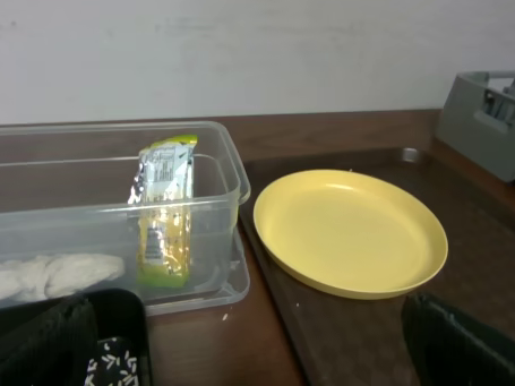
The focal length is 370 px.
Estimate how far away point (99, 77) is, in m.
0.55
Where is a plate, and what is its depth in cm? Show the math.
Position in the image: (353, 237)
Edge pixels: (255, 207), (444, 262)
Size in pixels = sqrt((444 - 255)^2 + (262 - 207)^2) = 197 px
Real size: about 18.0 cm
Depth = focal length * real size / size in pixels = 370 * 18.0 / 197 = 33.8 cm
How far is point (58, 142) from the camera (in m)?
0.33
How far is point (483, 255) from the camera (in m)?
0.36
